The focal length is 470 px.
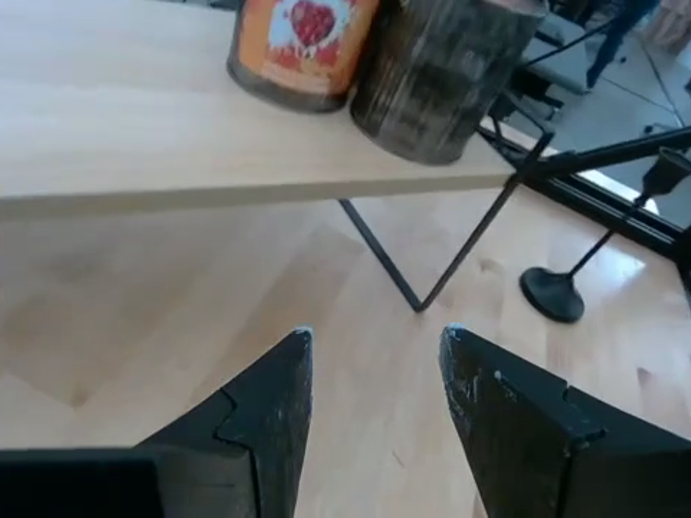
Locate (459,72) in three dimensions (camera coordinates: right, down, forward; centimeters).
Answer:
(5.7, -9.3, 23.3)

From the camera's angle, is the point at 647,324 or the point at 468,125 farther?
the point at 647,324

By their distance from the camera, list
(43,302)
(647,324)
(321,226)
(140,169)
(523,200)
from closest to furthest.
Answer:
(140,169) < (43,302) < (321,226) < (647,324) < (523,200)

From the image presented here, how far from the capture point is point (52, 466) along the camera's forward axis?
3.4 centimetres

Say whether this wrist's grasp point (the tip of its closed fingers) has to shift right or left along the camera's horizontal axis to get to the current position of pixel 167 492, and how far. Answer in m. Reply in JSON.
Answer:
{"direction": "left", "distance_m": 0.020}

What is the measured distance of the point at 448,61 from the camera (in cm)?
23.0

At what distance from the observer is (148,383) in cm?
27.3

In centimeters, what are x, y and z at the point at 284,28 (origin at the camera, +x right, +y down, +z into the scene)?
(-3.1, -11.6, 23.3)

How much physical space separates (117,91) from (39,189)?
0.259ft

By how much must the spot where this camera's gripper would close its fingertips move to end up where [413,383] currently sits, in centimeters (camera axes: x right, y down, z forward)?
(4.3, 7.1, 23.3)

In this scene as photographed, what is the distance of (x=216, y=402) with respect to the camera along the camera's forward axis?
7.0 cm

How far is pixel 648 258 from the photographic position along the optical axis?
61.7cm

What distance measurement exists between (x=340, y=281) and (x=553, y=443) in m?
0.329

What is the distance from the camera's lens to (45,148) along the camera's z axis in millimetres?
175

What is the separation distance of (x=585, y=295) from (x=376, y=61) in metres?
0.375

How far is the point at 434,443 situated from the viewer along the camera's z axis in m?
0.312

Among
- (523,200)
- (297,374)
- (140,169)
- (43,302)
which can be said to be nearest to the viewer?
(297,374)

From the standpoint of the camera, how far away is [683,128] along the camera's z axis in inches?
22.04

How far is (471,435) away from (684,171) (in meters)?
0.379

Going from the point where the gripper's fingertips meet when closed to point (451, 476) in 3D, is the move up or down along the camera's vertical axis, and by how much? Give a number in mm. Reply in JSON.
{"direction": "down", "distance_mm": 120}

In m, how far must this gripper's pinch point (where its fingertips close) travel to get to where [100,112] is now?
0.170

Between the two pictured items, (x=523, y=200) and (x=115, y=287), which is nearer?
(x=115, y=287)

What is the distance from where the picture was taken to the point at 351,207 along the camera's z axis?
1.537 ft

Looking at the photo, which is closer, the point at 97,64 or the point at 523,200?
the point at 97,64

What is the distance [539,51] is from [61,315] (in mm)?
950

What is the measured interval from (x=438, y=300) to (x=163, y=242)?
0.775 feet

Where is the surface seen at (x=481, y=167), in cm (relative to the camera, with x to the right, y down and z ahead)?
(8.4, -5.7, 29.3)
